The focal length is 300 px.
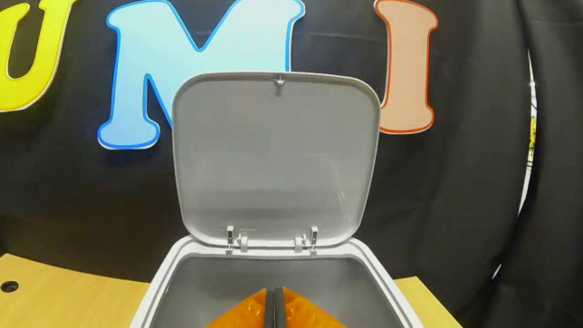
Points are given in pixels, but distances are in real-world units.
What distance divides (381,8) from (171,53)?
37.2 centimetres

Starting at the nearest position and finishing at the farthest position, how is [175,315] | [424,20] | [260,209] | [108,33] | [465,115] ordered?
[175,315]
[260,209]
[108,33]
[424,20]
[465,115]

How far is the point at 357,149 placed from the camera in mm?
256

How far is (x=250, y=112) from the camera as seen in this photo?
0.772 feet

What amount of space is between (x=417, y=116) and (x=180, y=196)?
1.429ft

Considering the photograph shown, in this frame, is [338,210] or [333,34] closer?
[338,210]

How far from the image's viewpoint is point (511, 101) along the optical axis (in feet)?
1.638

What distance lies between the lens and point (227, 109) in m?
0.232

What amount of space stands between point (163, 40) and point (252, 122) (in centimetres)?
28.6

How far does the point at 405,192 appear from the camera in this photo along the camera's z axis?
1.772 feet

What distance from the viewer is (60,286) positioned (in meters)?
0.427

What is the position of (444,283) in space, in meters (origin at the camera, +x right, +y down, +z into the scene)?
(0.386, 0.331, 0.592)

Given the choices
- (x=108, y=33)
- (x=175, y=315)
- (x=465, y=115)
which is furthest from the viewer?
(x=465, y=115)

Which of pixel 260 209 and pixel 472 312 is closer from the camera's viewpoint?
pixel 260 209

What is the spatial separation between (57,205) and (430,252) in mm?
810

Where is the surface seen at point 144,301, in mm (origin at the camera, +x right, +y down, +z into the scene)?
(-108, 117, 173)

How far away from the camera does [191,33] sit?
0.395 metres

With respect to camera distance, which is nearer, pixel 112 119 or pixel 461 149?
pixel 112 119

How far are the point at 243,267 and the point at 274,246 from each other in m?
0.044

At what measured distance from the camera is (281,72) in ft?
0.736

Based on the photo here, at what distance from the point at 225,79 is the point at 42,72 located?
43.5cm

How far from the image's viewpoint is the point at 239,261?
0.922ft

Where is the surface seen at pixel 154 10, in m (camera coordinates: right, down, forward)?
(-0.220, -0.290, 0.374)
